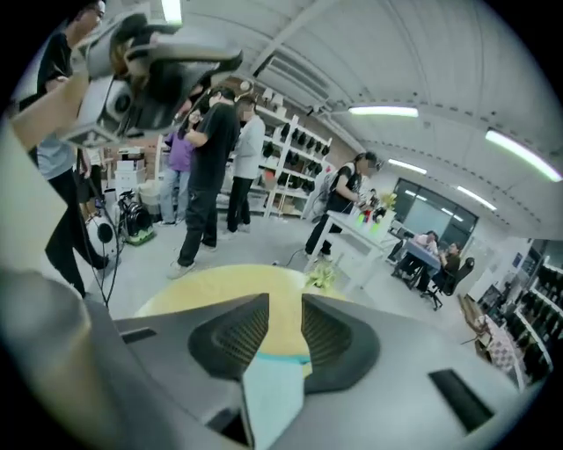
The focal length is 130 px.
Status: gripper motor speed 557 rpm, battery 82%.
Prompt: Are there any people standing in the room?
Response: Yes, several people are standing in the room.

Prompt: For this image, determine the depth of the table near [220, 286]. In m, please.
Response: Approximately 0.30 metres

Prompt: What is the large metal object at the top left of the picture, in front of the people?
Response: It looks like part of a robot arm or gripper.

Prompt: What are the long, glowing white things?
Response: They are ceiling lights.

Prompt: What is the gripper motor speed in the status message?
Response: The gripper motor speed is 557 rpm.

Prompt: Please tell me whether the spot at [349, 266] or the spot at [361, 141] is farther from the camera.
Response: The spot at [361, 141]

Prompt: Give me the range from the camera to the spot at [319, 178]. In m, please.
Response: Approximately 3.03 metres

